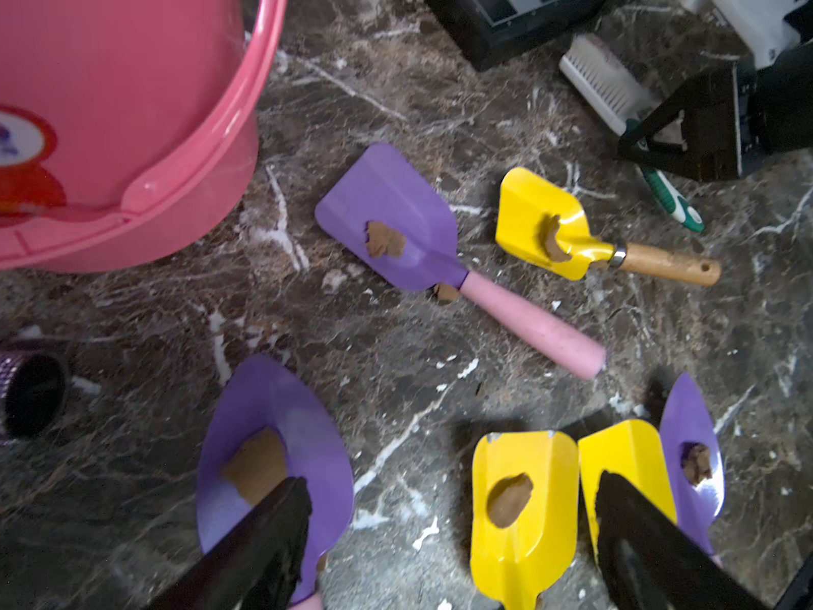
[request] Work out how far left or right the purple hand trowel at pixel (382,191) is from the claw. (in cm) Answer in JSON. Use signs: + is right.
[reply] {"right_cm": -4.2}
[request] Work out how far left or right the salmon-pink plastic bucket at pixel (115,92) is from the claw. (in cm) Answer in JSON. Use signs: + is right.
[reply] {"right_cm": -9.9}
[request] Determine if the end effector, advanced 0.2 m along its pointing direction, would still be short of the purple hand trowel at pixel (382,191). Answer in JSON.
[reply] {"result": false}
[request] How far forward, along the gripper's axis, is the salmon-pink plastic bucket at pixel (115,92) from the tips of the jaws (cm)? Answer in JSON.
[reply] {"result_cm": 5.4}
